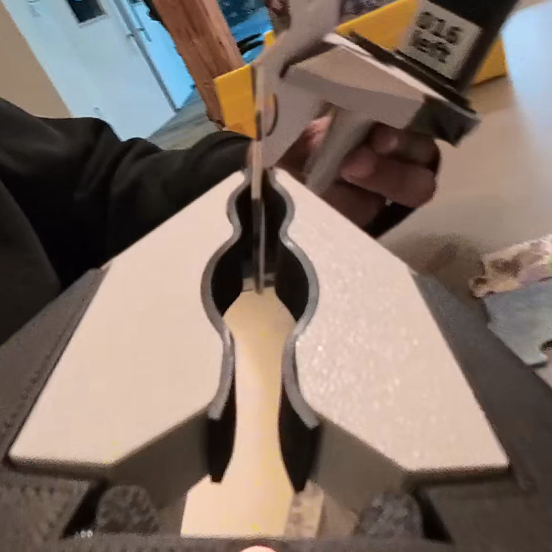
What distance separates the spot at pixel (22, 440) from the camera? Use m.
0.068
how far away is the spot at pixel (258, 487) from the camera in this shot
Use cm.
22.7
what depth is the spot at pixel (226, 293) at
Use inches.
4.1
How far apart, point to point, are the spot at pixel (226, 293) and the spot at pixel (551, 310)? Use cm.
18.4
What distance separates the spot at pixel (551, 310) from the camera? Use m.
0.235
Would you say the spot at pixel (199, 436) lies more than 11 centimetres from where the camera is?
No.
